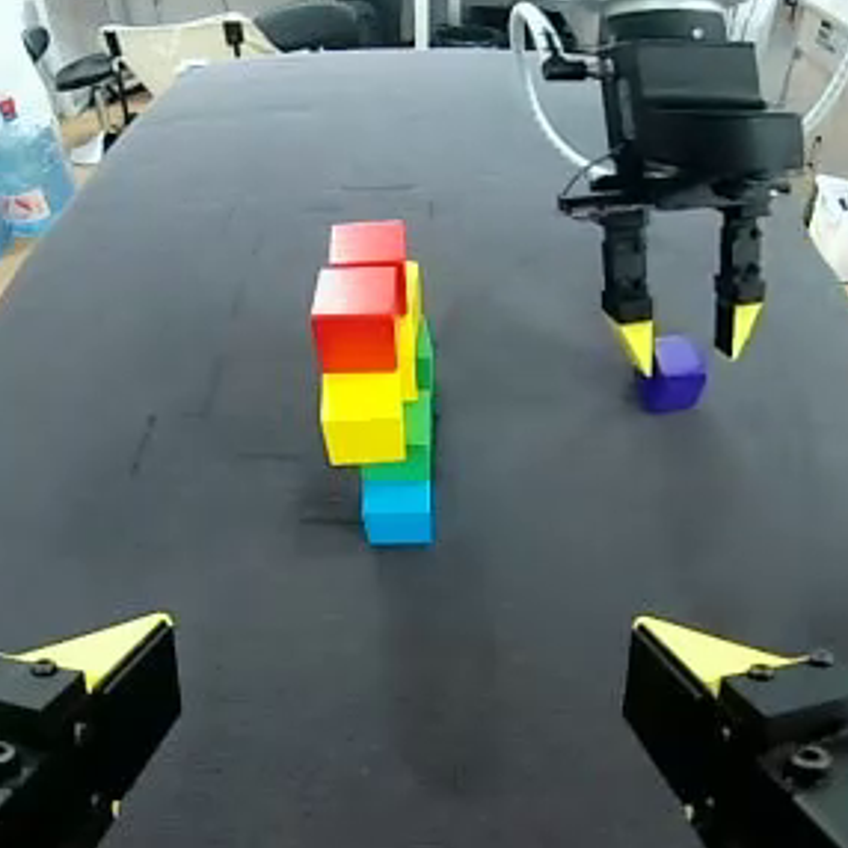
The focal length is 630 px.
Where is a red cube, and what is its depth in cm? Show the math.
Pixel: (360, 297)
Endpoints: (357, 268), (357, 372)
Apparent size = 372 - 268 = 104 px
Real size ≈ 4.0 cm
Depth = focal length × real size / apparent size = 630 × 4.0 / 104 = 24.2 cm
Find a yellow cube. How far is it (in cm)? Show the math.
Pixel: (360, 407)
Endpoints: (360, 376), (364, 465)
Apparent size = √((364 - 360)² + (465 - 376)²) = 89 px
Real size ≈ 3.5 cm
Depth = focal length × real size / apparent size = 630 × 3.5 / 89 = 24.8 cm
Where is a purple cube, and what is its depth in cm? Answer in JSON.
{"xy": [677, 383], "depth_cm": 32.0}
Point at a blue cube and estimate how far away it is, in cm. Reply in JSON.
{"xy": [392, 502], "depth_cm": 27.3}
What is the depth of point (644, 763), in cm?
21.7
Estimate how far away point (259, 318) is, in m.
0.397
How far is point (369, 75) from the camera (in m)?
0.679
